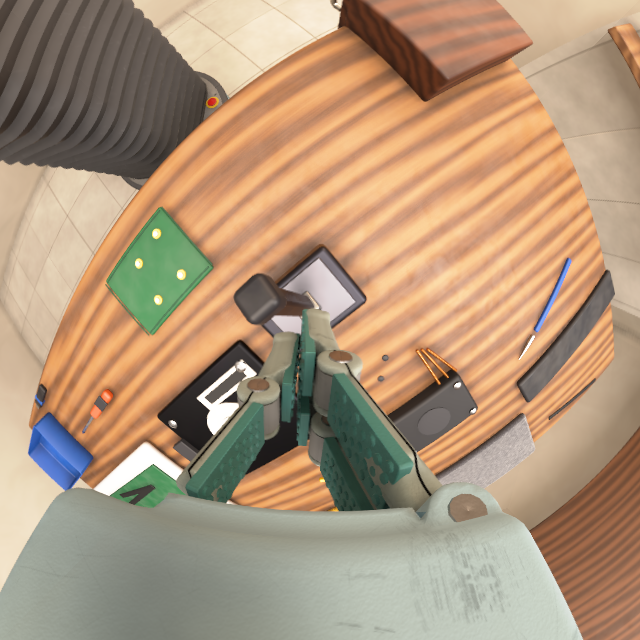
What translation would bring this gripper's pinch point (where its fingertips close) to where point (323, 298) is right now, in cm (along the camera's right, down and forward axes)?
(1.4, -4.9, 23.8)

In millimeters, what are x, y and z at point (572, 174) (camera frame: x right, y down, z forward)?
(533, -307, 354)

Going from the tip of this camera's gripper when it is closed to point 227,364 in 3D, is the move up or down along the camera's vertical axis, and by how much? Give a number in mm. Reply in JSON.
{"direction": "down", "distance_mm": 55}

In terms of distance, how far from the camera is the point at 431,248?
0.410 m

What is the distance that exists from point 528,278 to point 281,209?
0.472m

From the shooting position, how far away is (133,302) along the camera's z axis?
41.3cm

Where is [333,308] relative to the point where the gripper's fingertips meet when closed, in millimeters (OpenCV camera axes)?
(28, -36, 243)

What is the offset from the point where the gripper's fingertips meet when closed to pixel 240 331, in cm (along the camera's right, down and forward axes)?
(-12.2, -0.1, 31.8)

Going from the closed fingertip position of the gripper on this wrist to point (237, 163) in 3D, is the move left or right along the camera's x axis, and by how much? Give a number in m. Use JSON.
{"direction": "left", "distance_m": 0.113}

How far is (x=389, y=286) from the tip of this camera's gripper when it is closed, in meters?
0.333

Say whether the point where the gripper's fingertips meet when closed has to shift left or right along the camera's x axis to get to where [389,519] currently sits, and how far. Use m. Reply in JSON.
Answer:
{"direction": "right", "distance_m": 0.021}

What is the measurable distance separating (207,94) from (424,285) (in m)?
0.948

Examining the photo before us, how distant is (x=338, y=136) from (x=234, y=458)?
0.421 m

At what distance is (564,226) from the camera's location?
15.52 inches

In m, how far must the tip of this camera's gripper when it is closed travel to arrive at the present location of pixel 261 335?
0.333

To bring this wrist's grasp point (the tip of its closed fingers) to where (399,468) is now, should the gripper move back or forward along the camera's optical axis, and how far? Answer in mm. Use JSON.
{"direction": "back", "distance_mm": 81}

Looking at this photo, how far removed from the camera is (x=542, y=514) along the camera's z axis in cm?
87.9

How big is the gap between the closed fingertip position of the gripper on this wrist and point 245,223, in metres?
0.324

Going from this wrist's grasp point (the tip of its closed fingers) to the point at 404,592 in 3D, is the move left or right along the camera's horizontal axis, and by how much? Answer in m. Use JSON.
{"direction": "right", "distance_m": 0.020}

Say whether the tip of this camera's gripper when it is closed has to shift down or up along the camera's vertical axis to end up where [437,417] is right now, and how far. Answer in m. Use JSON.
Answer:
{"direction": "down", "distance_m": 0.168}
